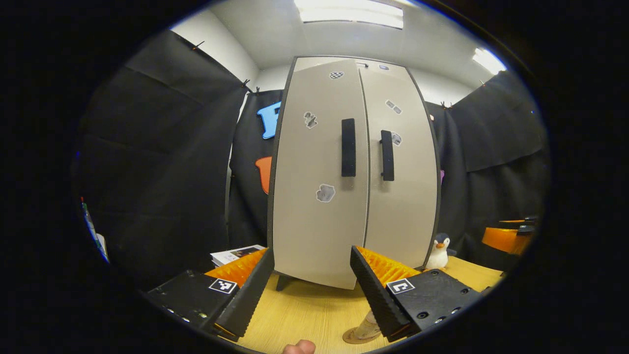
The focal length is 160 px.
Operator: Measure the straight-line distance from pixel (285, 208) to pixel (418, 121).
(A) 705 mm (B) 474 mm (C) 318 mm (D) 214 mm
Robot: B
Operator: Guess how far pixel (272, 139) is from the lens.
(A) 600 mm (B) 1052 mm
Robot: B
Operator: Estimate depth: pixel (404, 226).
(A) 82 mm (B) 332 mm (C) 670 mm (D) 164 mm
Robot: B
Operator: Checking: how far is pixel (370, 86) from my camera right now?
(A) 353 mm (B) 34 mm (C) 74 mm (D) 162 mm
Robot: A
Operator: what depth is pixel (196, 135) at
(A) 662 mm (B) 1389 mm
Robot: A
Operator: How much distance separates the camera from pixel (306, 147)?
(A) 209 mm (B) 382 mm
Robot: B
